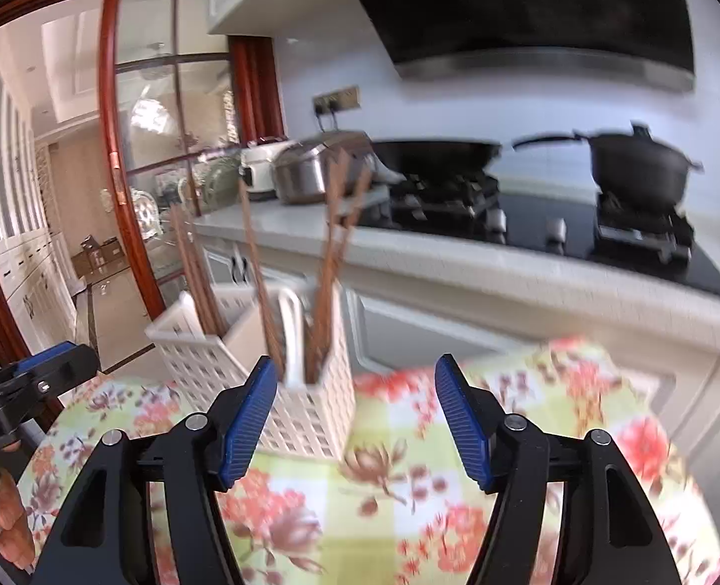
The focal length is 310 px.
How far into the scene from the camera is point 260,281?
0.25 metres

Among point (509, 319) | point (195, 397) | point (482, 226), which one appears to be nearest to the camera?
point (195, 397)

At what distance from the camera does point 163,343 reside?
205 mm

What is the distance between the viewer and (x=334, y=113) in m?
1.10

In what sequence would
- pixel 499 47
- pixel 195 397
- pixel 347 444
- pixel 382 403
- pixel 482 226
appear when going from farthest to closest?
1. pixel 499 47
2. pixel 482 226
3. pixel 382 403
4. pixel 347 444
5. pixel 195 397

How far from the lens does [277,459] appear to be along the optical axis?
0.26m

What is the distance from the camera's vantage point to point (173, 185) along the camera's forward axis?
111.2cm

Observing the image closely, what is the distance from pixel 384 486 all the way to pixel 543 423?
0.17 metres

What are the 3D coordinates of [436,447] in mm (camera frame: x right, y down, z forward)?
(70, 142, 250)

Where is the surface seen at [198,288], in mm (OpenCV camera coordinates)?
(-150, -3, 258)

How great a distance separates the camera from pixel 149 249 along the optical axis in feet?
3.56

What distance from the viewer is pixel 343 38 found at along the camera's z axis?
0.90 metres

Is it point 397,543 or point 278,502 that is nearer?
point 397,543

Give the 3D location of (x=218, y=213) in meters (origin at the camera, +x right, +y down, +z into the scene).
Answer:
(-0.563, -0.313, 1.098)

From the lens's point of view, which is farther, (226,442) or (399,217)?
(399,217)

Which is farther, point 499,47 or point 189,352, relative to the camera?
point 499,47

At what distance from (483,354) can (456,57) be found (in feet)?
2.53

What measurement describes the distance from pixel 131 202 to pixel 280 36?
104.2 centimetres

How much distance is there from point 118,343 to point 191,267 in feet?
7.78

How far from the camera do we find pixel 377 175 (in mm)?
1008

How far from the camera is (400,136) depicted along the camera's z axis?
0.98 meters

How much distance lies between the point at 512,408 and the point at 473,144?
46.6 cm

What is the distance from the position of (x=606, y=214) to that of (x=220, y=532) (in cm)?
60.7
